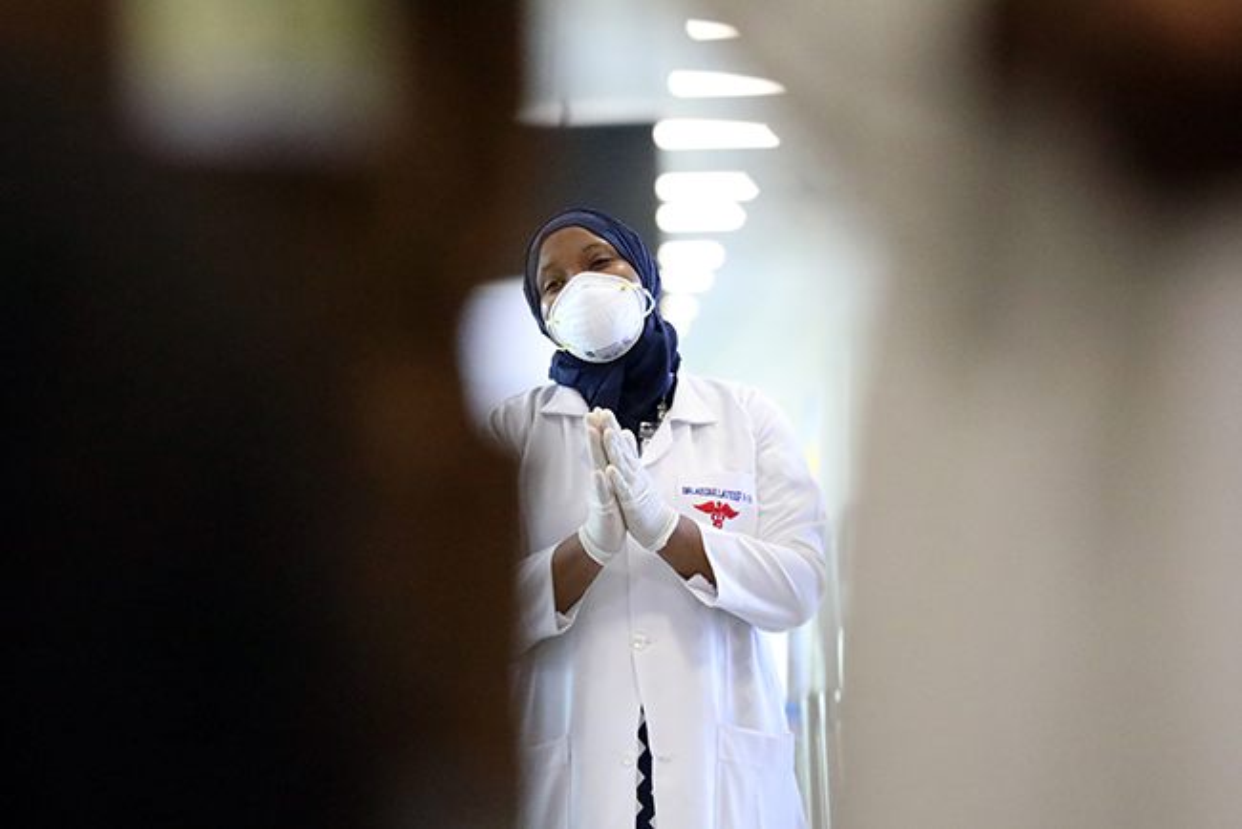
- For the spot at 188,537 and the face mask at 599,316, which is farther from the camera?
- The face mask at 599,316
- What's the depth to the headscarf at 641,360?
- Approximately 1.74 metres
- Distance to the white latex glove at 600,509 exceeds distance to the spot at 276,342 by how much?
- Approximately 0.36 metres
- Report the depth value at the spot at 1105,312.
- Approximately 1.78 metres
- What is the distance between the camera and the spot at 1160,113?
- Approximately 1.69 metres
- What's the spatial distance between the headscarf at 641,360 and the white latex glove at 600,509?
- Approximately 0.22 metres
